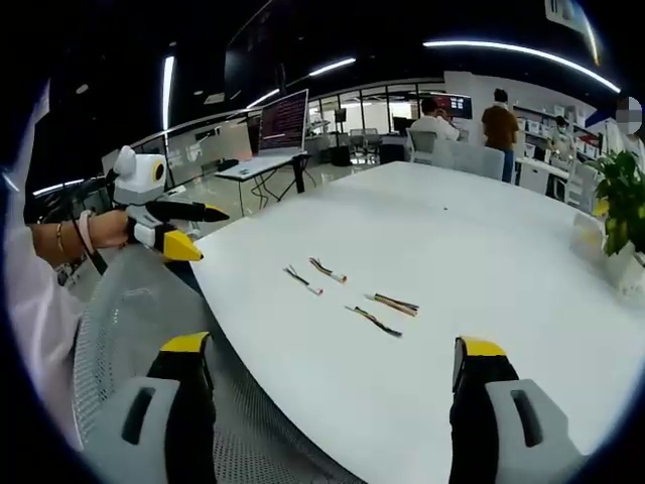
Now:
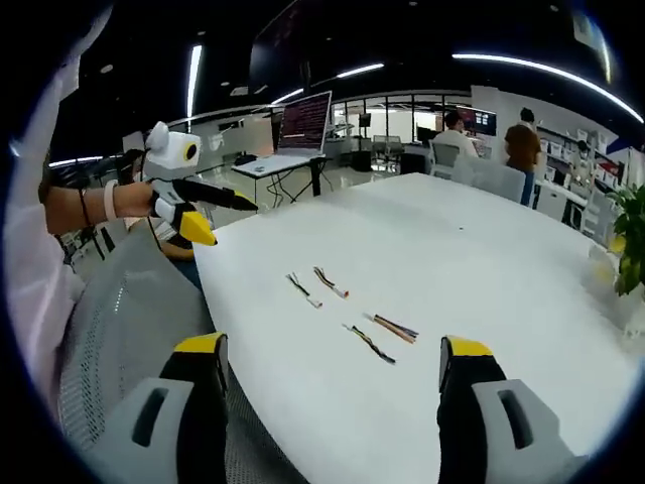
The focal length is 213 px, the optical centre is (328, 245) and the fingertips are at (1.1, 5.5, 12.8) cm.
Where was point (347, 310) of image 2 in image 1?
[347, 293]
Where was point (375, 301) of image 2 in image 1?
[373, 282]
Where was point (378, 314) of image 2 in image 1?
[378, 293]
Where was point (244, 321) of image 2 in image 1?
[247, 316]
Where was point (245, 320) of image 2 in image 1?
[248, 315]
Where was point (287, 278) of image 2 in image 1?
[285, 271]
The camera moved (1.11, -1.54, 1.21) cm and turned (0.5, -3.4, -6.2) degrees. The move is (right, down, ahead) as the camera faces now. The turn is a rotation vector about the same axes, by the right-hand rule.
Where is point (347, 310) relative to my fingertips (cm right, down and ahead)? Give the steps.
Same point in image 1: (347, 293)
Lens distortion: too large to triangulate
Estimated depth ≈ 30.1 cm
Right of the camera ≈ 2.8 cm
Down from the camera ≈ 9.5 cm
From the fingertips = (right, down, depth) − fingertips = (2.8, 9.5, 30.1) − (1.1, 5.5, 12.8) = (1.7, 4.0, 17.3) cm
Between the fingers? no
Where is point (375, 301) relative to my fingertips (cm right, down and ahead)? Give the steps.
Same point in image 1: (373, 282)
Lens distortion: too large to triangulate
Estimated depth ≈ 31.1 cm
Right of the camera ≈ 7.2 cm
Down from the camera ≈ 8.6 cm
From the fingertips = (right, down, depth) − fingertips = (7.2, 8.6, 31.1) − (1.1, 5.5, 12.8) = (6.1, 3.1, 18.3) cm
Between the fingers? no
